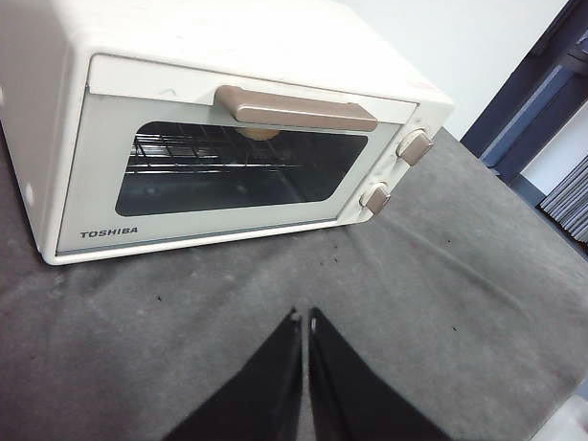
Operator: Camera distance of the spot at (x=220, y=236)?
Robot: The estimated depth of the spot at (x=220, y=236) from the camera is 411mm.
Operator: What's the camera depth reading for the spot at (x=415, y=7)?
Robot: From where the picture was taken, the spot at (x=415, y=7) is about 1050mm away.
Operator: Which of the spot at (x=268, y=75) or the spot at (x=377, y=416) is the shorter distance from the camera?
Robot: Comparing the spot at (x=268, y=75) with the spot at (x=377, y=416), the nearer to the camera is the spot at (x=377, y=416).
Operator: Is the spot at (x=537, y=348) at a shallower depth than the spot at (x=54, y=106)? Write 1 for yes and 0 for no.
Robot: 0
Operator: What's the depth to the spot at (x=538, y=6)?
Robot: The depth at the spot at (x=538, y=6) is 1276mm.
